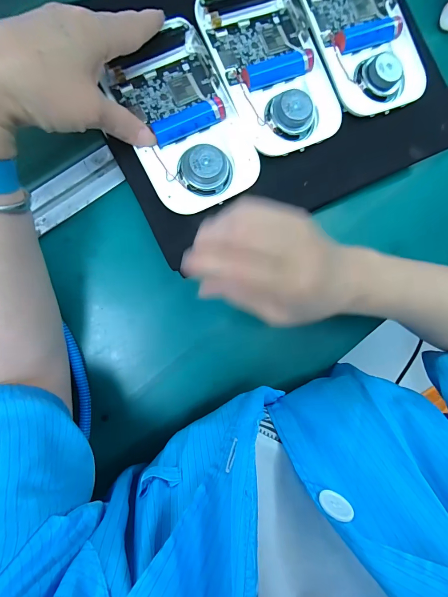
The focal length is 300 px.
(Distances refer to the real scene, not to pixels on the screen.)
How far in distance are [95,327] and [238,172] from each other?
0.680 ft

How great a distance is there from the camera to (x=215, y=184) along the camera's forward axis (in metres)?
0.27

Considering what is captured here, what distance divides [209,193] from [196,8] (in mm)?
163

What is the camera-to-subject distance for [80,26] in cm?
19.0

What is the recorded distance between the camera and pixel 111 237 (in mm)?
308

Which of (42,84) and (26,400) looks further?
(26,400)

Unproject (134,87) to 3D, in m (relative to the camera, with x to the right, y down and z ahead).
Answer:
(-0.079, -0.186, 0.265)

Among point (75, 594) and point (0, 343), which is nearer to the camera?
point (75, 594)

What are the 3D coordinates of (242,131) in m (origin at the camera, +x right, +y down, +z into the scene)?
(0.016, -0.152, 0.273)

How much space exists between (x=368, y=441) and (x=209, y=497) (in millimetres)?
118

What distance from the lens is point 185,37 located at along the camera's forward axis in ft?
0.88

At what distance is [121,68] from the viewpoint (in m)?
0.26

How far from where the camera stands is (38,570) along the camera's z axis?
0.15 meters

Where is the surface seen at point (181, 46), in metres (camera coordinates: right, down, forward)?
(-0.039, -0.229, 0.274)

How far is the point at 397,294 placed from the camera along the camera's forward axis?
0.922 feet

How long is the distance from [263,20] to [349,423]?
0.37m

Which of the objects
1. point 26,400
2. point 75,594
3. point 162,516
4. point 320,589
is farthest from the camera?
point 26,400

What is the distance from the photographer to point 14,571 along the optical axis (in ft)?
0.47

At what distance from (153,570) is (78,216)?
0.950 feet

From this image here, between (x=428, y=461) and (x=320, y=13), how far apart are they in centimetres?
39.8

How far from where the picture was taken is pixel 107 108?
0.697ft

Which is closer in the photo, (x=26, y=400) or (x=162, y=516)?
(x=162, y=516)

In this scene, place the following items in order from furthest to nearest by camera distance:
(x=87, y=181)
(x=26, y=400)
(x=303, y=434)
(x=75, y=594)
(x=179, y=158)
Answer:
1. (x=87, y=181)
2. (x=179, y=158)
3. (x=303, y=434)
4. (x=26, y=400)
5. (x=75, y=594)
